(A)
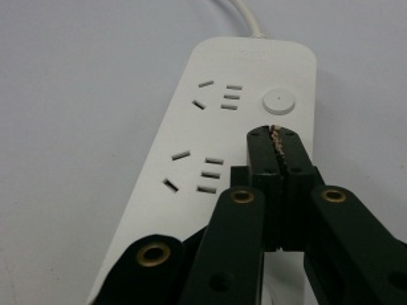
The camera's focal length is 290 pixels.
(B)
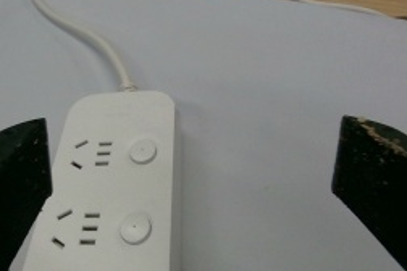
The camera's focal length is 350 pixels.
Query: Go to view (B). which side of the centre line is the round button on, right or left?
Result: Left
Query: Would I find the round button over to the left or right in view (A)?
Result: Right
